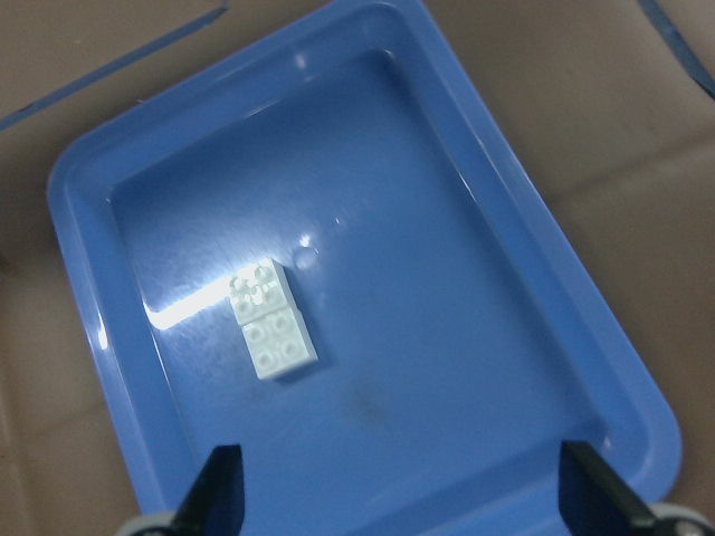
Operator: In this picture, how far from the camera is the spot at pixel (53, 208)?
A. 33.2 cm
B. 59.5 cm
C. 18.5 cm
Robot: A. 33.2 cm
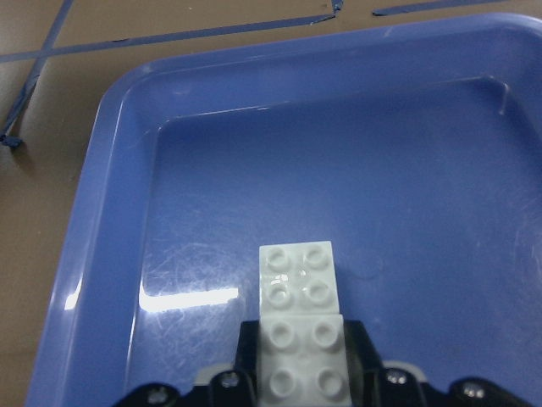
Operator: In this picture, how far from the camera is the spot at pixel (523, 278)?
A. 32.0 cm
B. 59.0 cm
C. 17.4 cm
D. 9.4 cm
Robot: C. 17.4 cm
